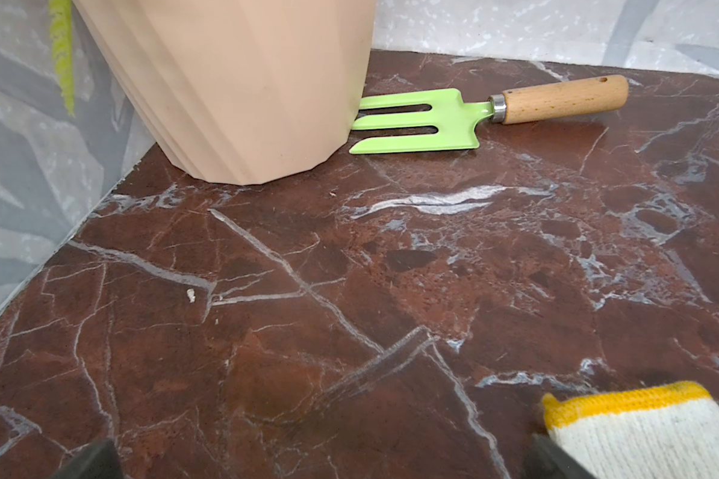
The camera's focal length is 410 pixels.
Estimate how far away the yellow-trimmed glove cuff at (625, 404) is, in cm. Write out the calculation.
Actual size ≈ 6.7 cm
Edges: (544, 413), (710, 396)
Size in the image = √((710 - 544)² + (413 - 396)²) = 167 px
Depth = focal length × actual size / size in the image = 410 × 6.7 / 167 = 16.4 cm
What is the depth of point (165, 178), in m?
0.29
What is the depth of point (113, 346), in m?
0.20
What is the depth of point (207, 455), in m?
0.17
